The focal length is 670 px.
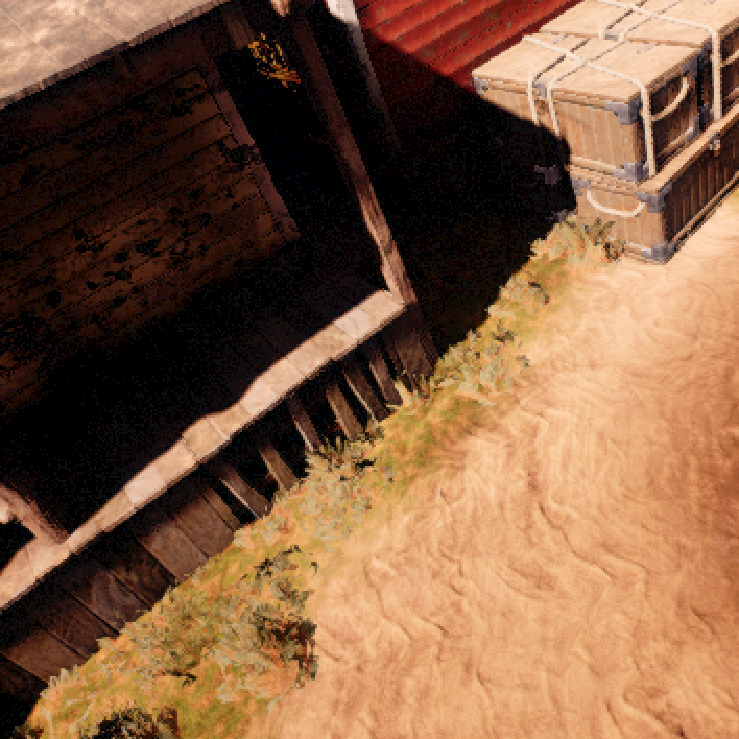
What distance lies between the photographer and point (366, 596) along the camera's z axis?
16.5 ft

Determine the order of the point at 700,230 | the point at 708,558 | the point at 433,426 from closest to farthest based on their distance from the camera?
the point at 708,558 → the point at 433,426 → the point at 700,230

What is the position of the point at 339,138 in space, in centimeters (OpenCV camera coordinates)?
(-21, -169, 474)

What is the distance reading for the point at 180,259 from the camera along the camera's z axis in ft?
21.3

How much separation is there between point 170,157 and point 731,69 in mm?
5409

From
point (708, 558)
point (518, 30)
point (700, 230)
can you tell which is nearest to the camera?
point (708, 558)

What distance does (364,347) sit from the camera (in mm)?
5678

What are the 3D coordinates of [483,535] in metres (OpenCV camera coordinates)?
(0.86, 1.20, 5.03)

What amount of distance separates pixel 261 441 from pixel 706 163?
496cm

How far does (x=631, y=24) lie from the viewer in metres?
6.13

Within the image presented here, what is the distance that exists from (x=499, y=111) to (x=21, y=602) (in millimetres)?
5973

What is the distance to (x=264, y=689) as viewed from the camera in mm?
4786

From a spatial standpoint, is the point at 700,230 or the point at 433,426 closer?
the point at 433,426

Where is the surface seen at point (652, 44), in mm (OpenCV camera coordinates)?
(2646, -3037, 5733)

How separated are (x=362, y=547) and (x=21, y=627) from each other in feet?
7.84

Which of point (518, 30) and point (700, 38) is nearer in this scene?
point (700, 38)

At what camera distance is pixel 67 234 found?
588 centimetres

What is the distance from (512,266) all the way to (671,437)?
9.01 ft

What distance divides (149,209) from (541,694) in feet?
16.3

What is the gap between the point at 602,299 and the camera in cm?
627

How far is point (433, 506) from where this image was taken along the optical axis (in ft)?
17.6

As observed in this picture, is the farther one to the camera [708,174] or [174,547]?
[708,174]

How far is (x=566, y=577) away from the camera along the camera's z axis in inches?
180
